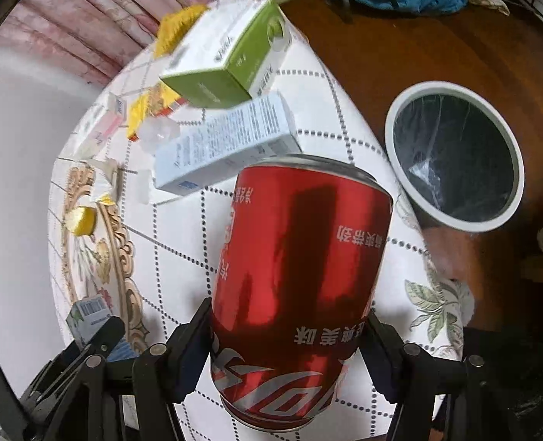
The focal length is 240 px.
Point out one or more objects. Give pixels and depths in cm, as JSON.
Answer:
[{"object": "red can", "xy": [298, 287], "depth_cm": 7.5}, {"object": "white-rimmed bin", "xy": [456, 156], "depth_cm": 38.4}, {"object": "white box", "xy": [224, 152], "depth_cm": 14.1}]

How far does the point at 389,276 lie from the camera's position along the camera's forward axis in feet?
0.398

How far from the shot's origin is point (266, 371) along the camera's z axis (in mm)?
75

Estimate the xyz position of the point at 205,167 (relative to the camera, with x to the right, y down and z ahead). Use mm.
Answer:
(-43, -35, 149)

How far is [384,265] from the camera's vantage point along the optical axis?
123 millimetres

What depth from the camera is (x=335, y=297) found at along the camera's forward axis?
7.5cm

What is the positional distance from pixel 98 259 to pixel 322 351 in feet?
0.883

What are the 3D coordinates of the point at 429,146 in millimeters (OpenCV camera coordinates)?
(334, -168, 413)

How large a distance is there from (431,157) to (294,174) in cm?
51.7

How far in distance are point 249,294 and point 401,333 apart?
0.099 m

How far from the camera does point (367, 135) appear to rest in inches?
5.45

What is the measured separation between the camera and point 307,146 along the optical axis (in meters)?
0.150

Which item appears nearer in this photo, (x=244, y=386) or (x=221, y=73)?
(x=244, y=386)

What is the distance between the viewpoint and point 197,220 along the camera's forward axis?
17.3 centimetres

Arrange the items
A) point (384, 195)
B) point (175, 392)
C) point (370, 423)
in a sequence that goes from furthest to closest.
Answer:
point (370, 423) → point (384, 195) → point (175, 392)

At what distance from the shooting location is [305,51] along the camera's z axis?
0.540 ft

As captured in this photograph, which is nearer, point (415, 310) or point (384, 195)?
point (384, 195)

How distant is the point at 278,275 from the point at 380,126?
24.74 inches
